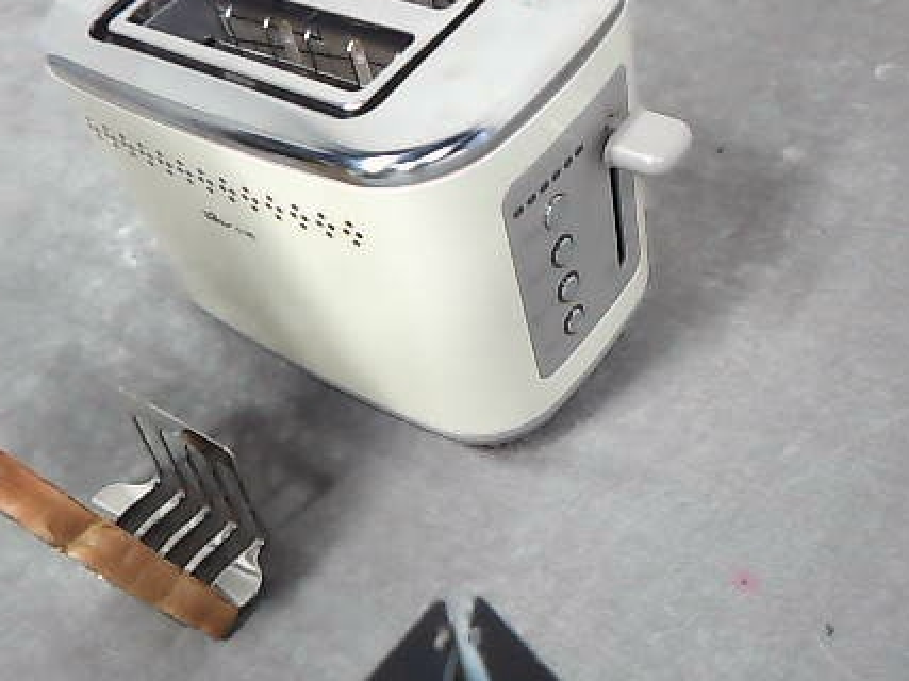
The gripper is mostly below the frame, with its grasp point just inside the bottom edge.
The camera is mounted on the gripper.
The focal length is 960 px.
For the fingers to point right at the toaster, the wrist-cam view says move up.
To be level with the toaster, the gripper must still advance 23.4 centimetres.
Along its own axes, the gripper should go toward the button seen at (558, 207) by 3.7 centimetres to the right and 2.2 centimetres up.
Measured against the claw, the toaster lies left.
